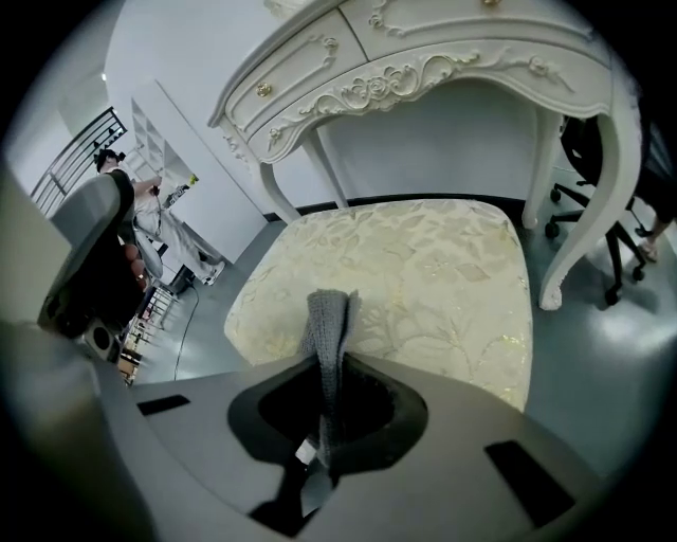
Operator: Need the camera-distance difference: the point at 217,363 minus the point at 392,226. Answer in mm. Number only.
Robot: 681
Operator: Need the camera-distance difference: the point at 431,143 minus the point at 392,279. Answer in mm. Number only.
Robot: 358
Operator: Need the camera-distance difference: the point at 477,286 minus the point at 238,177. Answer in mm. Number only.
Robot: -1095
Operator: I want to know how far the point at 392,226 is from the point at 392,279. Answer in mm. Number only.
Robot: 68
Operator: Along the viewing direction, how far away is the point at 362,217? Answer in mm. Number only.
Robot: 196
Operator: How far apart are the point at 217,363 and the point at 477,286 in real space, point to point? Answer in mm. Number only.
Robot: 1327
